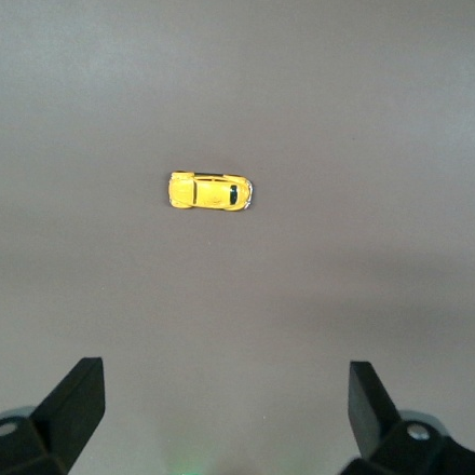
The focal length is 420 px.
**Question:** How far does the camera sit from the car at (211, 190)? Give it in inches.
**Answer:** 20.9

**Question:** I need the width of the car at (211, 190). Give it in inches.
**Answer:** 1.7

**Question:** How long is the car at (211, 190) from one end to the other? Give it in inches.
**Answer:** 4.3

